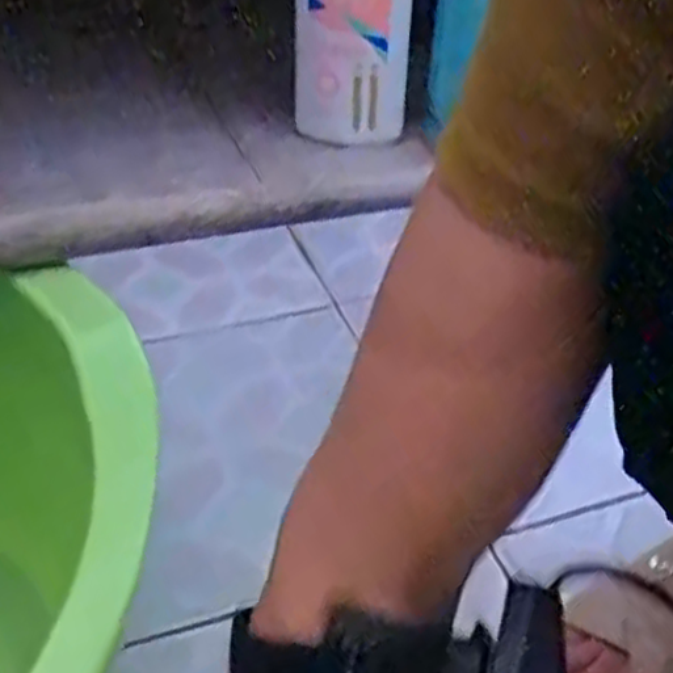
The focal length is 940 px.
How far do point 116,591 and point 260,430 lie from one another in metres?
0.290

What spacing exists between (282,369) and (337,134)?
32.1 centimetres

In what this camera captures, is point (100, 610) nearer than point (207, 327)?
Yes

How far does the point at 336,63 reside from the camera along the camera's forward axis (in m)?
0.844

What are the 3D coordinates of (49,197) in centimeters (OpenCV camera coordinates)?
(-19.5, -9.5, 65.6)

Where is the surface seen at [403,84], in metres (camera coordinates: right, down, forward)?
(0.061, -0.230, 0.860)

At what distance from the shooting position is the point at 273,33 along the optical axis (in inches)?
30.84

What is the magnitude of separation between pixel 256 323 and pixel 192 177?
0.490 feet

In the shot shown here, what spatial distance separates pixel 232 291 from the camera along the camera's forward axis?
2.394 feet

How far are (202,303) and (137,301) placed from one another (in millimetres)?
54

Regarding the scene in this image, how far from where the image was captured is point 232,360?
65.6cm

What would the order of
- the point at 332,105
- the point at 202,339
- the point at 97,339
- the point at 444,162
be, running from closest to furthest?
1. the point at 444,162
2. the point at 97,339
3. the point at 202,339
4. the point at 332,105

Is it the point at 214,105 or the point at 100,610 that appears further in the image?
the point at 214,105

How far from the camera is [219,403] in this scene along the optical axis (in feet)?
2.029

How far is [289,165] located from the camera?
87.6 centimetres

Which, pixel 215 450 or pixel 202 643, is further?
pixel 215 450

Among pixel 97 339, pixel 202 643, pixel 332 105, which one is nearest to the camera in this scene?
pixel 97 339

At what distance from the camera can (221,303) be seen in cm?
72.2

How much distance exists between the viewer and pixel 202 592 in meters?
0.525

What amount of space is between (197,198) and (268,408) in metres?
0.256

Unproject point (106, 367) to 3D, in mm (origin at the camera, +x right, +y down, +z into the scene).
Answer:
(-91, 13, 382)

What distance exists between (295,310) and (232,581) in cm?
23.2

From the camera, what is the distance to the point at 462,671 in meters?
0.300
